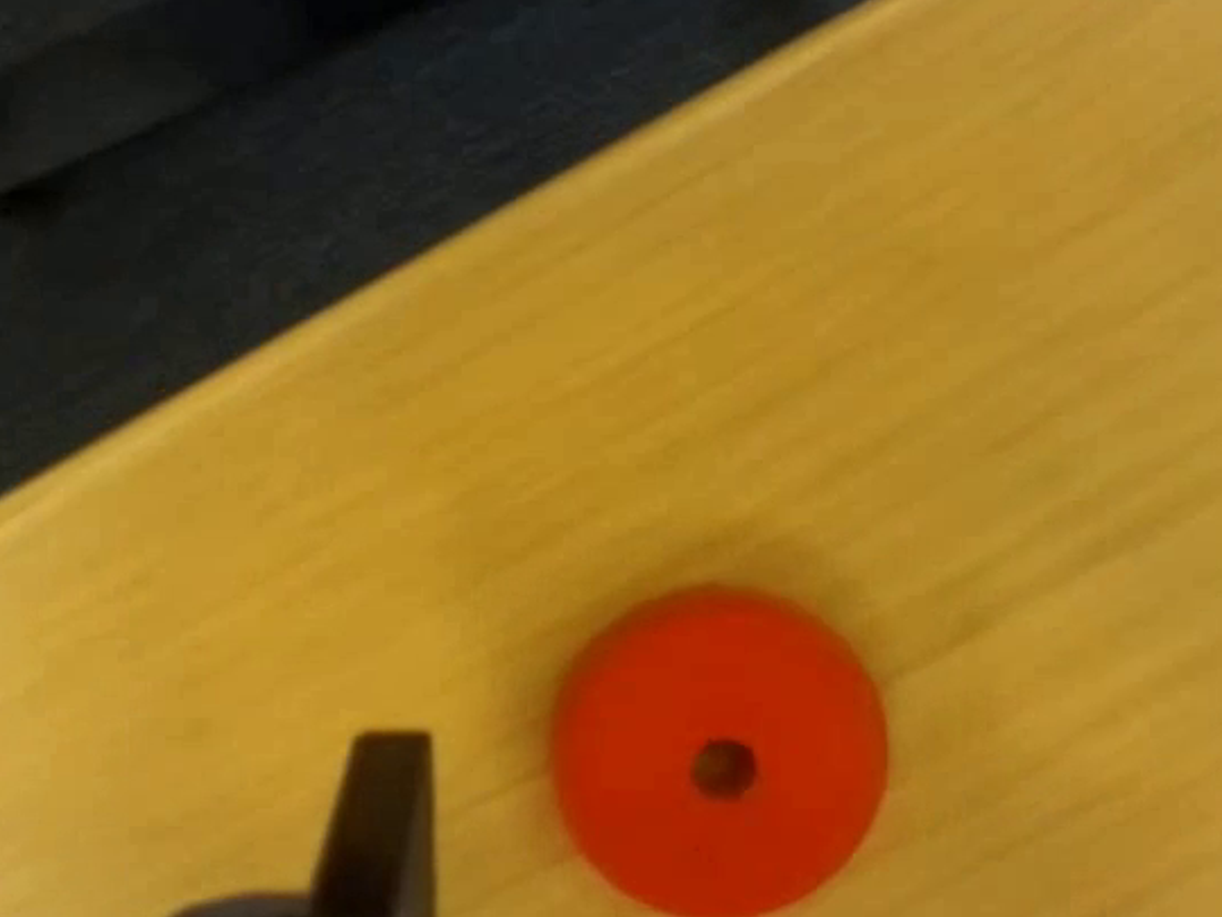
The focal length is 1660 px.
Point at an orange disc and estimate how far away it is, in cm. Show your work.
Location: (718, 716)
Edge pixels: (553, 753), (885, 753)
Size in the image = 885 - 553 = 332 px
True size ≈ 3.6 cm
Distance = focal length × true size / size in the image = 1660 × 3.6 / 332 = 18.0 cm
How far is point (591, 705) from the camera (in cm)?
17.9
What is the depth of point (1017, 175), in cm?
18.0
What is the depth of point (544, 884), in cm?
19.2
